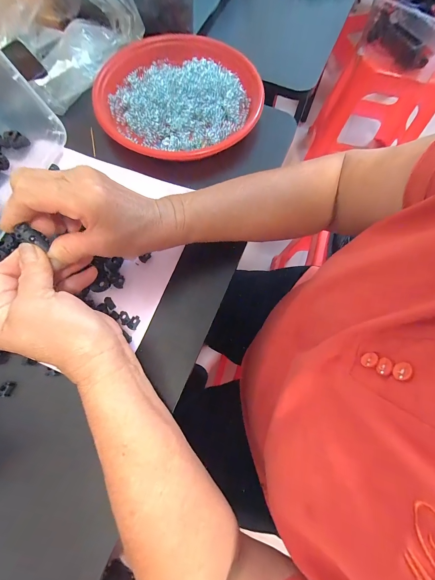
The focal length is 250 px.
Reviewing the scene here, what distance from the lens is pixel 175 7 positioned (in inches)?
15.45

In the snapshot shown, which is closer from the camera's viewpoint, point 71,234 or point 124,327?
point 71,234

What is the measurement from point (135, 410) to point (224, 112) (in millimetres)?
399

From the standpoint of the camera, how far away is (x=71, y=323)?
0.605 feet

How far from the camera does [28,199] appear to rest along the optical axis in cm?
18.5

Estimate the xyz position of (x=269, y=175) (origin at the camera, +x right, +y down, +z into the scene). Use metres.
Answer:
(0.060, -0.130, 0.288)

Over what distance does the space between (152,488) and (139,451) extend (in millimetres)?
28

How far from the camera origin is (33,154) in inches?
13.39

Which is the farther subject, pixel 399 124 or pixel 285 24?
pixel 399 124

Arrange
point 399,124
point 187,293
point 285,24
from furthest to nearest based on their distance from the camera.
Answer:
point 399,124, point 285,24, point 187,293

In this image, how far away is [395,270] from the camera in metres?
0.191

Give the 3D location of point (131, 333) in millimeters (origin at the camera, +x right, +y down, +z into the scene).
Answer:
(-95, 48, 280)

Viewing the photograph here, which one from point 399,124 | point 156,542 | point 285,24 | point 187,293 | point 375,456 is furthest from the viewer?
point 399,124

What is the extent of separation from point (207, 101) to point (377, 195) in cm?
26.7

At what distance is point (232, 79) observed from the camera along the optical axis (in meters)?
0.366

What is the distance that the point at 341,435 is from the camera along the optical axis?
174mm

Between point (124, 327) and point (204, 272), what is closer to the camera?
point (124, 327)

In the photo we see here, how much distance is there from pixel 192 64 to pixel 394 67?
0.913 m

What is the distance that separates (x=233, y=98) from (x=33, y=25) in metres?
0.346

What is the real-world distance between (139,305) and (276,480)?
21.6cm

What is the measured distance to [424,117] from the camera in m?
1.133

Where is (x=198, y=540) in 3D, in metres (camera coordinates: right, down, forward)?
(-0.015, 0.192, 0.194)

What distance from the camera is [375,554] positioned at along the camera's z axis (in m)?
0.133
